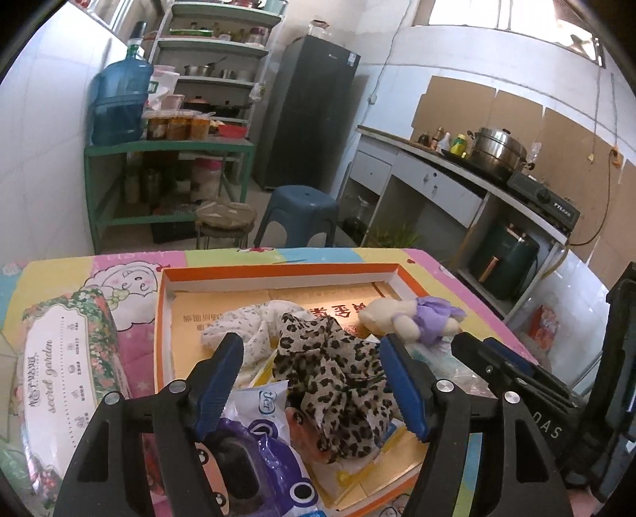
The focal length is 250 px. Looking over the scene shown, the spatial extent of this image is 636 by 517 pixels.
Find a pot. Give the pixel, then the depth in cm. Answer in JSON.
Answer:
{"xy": [496, 146], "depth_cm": 69.0}

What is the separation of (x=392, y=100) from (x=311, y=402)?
2193 mm

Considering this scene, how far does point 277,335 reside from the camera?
182 mm

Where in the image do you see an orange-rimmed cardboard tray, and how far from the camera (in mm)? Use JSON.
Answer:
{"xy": [278, 271], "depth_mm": 258}

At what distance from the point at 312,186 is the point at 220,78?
139.1 centimetres

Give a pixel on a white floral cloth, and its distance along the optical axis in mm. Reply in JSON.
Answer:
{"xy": [247, 322], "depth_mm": 180}

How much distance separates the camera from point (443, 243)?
1239 mm

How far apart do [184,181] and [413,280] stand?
1854mm

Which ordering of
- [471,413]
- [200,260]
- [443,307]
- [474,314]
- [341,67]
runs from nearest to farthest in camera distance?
1. [471,413]
2. [443,307]
3. [200,260]
4. [474,314]
5. [341,67]

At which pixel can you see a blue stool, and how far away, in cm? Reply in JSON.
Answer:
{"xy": [298, 214], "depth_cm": 98.7}

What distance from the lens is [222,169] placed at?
1646 millimetres

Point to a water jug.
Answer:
(119,103)

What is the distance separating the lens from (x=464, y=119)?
1.117 metres

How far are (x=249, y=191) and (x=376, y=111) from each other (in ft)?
4.401

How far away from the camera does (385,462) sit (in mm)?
136

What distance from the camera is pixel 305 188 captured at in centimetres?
114.9

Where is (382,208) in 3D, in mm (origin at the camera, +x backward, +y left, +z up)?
(-1201, -358, 325)

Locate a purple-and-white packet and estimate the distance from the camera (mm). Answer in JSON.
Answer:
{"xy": [262, 429], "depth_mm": 103}

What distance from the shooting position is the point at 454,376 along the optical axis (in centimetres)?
17.3

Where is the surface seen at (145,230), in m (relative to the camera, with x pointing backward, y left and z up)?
(-1.163, 0.971, 0.236)

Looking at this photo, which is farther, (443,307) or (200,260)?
(200,260)

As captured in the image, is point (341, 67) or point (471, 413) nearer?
point (471, 413)

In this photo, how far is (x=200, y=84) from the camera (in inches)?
59.57
